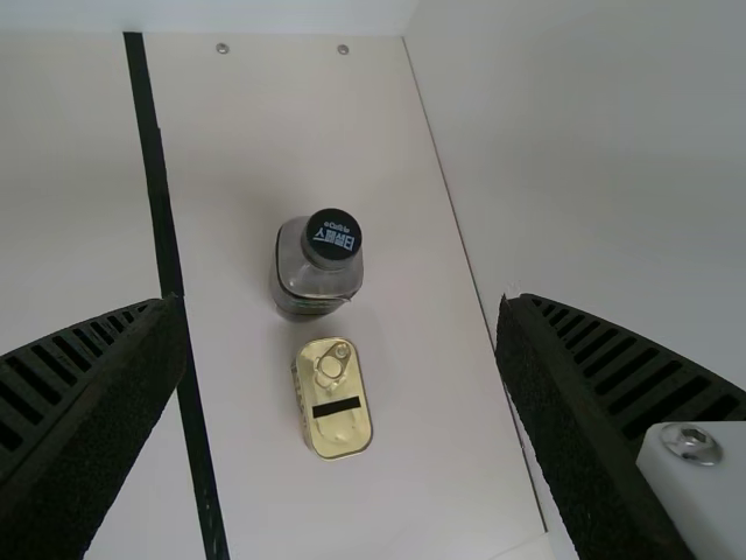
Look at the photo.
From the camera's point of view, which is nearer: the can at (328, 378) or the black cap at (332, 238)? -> The black cap is closest.
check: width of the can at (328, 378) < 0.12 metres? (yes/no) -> yes
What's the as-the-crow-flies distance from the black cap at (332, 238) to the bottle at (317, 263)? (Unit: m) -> Around 0.02 metres, point to point.
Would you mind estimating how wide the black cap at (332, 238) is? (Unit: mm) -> Looks like 37 millimetres.
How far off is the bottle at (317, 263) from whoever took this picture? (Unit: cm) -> It's roughly 31 centimetres from the lens.
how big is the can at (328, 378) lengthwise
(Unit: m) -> It's 0.10 metres long.
